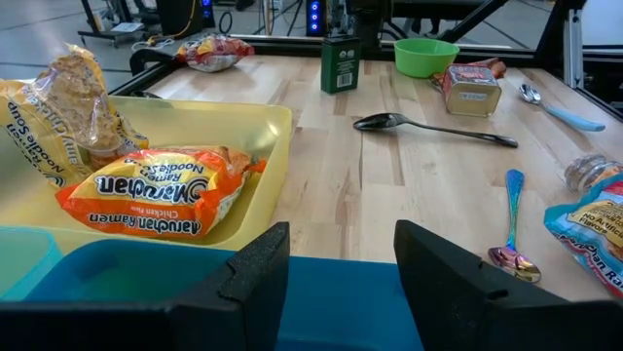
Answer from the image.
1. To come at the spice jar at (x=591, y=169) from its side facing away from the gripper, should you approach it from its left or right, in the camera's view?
right
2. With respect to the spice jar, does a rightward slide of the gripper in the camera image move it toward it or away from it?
toward it
